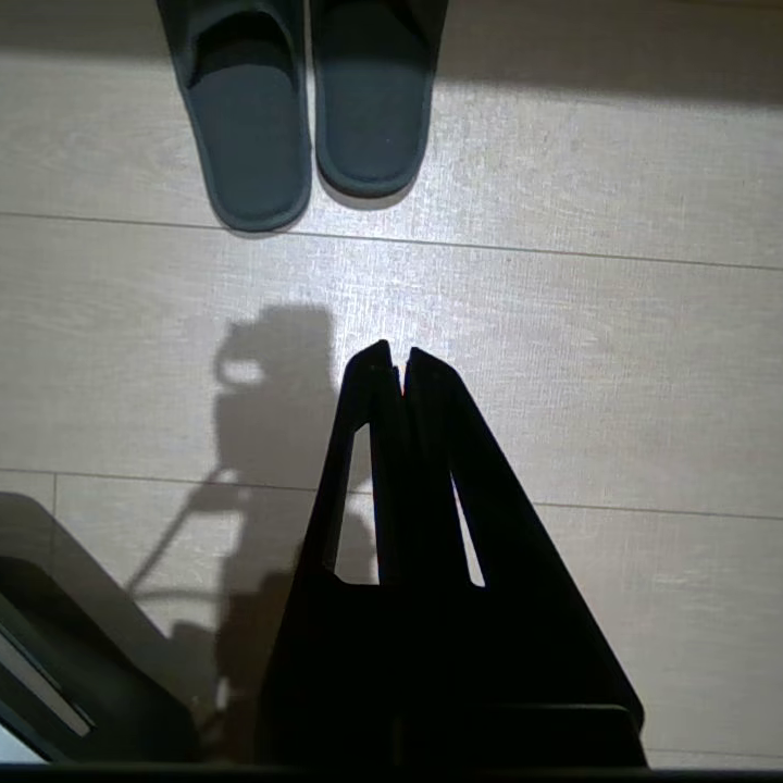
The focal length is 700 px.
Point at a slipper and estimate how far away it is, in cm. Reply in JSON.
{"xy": [234, 36], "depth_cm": 50.1}
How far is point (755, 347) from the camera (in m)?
0.542
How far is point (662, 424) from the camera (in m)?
0.546
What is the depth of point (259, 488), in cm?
54.6
